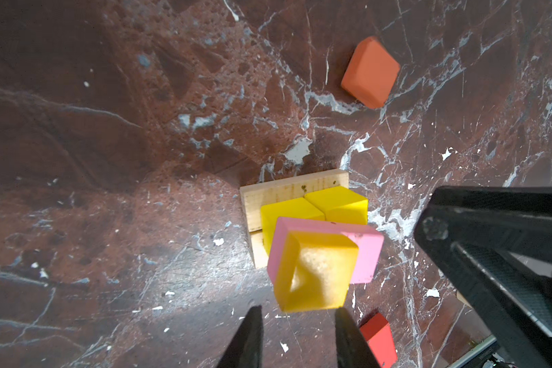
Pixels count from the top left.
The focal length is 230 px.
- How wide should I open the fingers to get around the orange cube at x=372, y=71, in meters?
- Something like 0.035 meters.
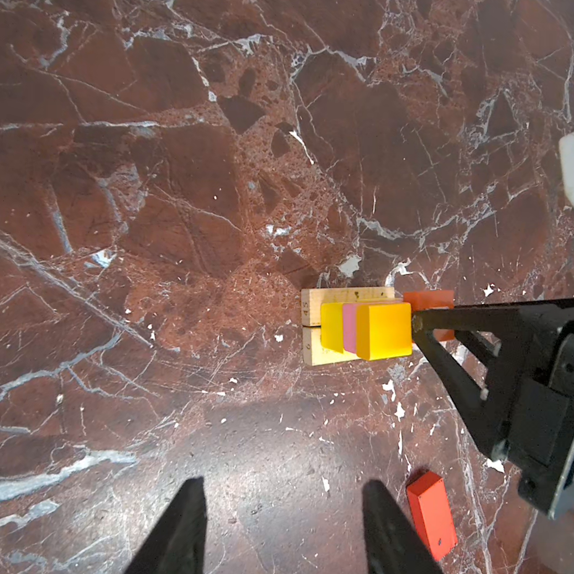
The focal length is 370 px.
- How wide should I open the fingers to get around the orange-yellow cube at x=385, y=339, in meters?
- Something like 0.032 meters.
